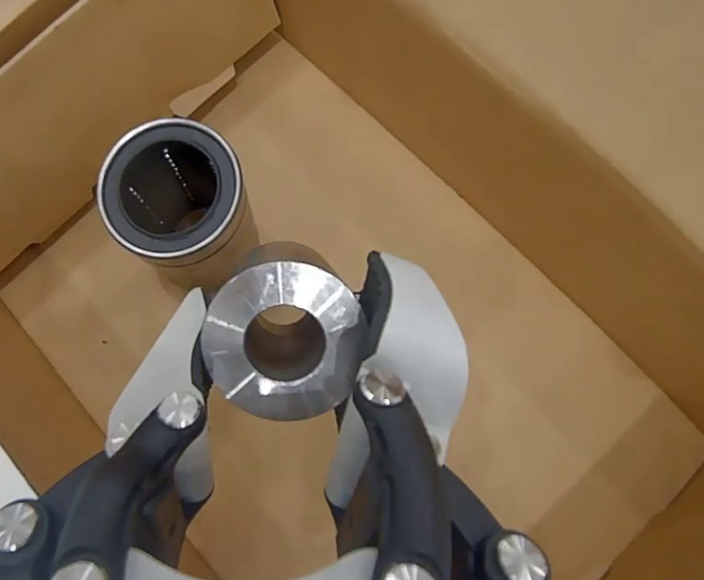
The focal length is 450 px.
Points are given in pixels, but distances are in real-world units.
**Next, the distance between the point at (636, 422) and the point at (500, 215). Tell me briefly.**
Somewhere around 0.110 metres.

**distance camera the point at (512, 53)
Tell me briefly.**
Somewhere near 0.156 metres.

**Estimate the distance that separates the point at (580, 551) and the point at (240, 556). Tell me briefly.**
It comes to 0.147 metres.

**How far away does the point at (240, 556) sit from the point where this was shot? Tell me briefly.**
0.188 metres.

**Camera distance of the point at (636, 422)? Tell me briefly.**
Roughly 0.215 metres.

